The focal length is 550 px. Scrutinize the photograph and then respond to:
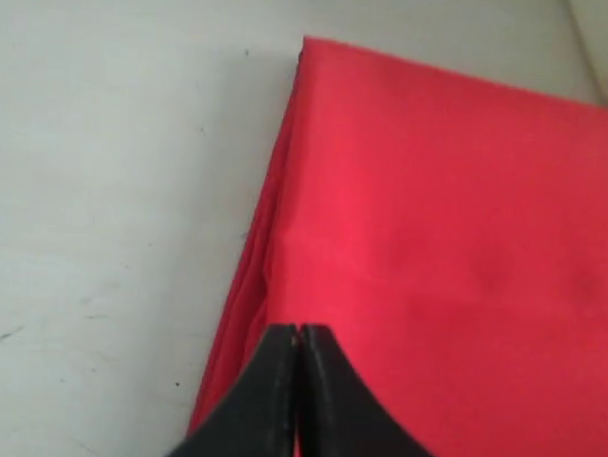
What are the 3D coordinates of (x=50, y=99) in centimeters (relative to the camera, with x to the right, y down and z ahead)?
(-13.5, -6.8, 29.4)

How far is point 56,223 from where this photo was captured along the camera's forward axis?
10.04 inches

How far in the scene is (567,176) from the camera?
11.83 inches

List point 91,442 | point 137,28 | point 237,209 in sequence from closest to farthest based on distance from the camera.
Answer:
point 91,442, point 237,209, point 137,28

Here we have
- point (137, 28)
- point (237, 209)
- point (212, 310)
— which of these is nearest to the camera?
point (212, 310)

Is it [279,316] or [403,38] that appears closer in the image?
[279,316]

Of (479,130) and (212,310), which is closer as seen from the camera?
(212,310)

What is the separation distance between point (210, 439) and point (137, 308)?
0.175 metres

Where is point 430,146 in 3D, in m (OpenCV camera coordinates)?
(0.066, -0.043, 0.291)

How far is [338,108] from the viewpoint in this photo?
0.920 feet

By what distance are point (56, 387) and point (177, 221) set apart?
0.088 metres

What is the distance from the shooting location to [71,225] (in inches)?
10.07

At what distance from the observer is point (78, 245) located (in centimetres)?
25.1

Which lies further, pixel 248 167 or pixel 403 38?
pixel 403 38

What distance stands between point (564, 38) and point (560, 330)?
241 mm

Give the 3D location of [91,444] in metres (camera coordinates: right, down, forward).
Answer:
(-0.079, 0.080, 0.209)

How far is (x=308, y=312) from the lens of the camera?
0.232 m

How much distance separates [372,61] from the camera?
0.302 meters

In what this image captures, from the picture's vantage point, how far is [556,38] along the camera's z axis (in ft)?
1.318

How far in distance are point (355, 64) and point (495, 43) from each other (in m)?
0.144

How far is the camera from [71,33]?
32.4cm

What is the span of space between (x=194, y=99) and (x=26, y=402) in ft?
0.576

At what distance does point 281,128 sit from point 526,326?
6.17 inches
